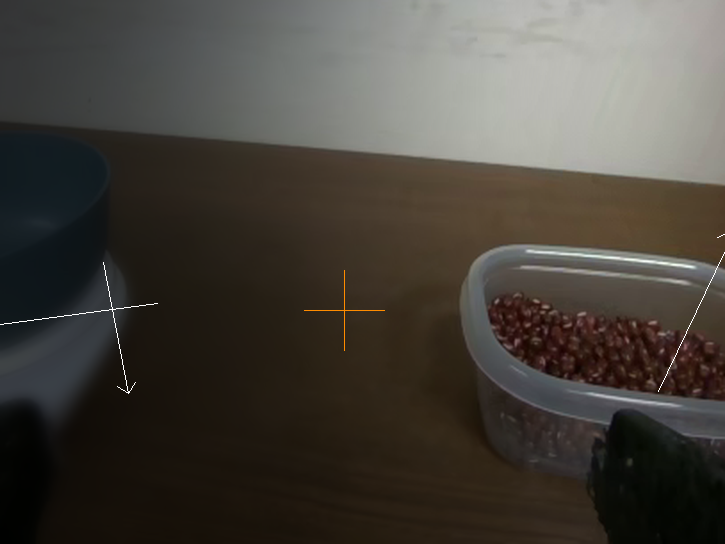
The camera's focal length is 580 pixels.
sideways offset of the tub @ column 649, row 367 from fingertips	Right by 162 millimetres
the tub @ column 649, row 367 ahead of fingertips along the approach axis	166 millimetres
